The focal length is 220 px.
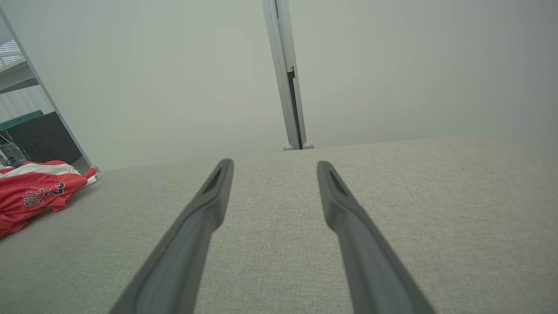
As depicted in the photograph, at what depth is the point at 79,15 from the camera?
0.675 m

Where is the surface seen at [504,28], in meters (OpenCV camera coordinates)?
(0.575, -0.318, 0.500)

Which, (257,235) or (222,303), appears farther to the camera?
(257,235)

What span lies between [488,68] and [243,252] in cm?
76.3

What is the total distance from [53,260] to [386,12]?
2.729ft

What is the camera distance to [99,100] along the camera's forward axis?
32.44 inches

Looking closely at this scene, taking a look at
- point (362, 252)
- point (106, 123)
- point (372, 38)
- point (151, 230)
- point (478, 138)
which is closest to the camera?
point (362, 252)

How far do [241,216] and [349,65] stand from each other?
1.762 ft

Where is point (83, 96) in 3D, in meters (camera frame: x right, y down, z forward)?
(-0.776, -0.232, 0.825)

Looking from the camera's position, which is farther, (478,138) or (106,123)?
(106,123)

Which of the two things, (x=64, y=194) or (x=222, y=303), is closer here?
(x=222, y=303)

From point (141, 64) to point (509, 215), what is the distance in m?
0.960

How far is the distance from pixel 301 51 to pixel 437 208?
53.6 cm

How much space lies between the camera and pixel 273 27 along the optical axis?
0.605 metres

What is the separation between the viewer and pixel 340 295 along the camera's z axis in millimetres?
182

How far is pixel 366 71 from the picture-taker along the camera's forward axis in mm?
611

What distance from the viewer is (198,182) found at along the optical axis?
0.396 meters

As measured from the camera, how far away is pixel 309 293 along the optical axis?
18.8cm

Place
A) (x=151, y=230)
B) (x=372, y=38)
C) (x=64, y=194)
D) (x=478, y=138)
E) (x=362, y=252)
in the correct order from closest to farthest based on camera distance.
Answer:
(x=362, y=252), (x=151, y=230), (x=478, y=138), (x=64, y=194), (x=372, y=38)

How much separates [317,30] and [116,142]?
3.029ft

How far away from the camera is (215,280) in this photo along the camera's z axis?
21.5cm

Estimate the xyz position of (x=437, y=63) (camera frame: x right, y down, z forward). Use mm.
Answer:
(437, -248, 568)

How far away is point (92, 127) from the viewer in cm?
89.5
